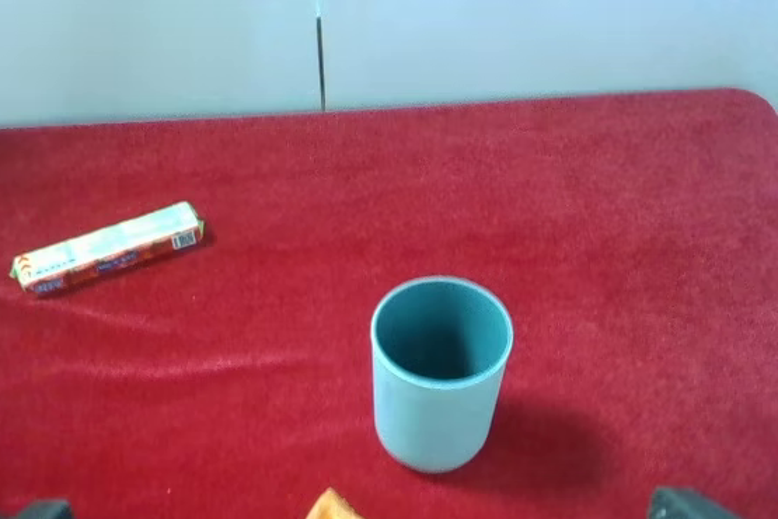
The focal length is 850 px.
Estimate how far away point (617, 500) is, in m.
0.487
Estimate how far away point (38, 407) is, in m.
0.540
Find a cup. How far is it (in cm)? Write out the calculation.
Pixel: (439, 330)
Endpoints: (406, 463), (457, 278)
Apparent span = √((457 - 406)² + (463 - 278)²) = 192 px
True span ≈ 11.1 cm
Distance = focal length × true span / apparent span = 850 × 11.1 / 192 = 49.1 cm
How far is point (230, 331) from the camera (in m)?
0.572
